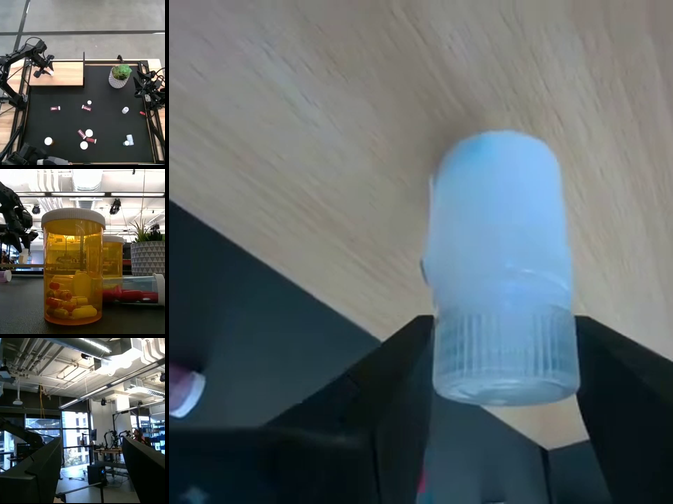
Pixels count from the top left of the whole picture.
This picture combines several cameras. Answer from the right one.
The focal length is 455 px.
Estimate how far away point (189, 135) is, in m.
0.11
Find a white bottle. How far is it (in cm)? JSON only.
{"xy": [500, 323], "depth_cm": 9.2}
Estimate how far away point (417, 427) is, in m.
0.08
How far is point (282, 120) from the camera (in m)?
0.11
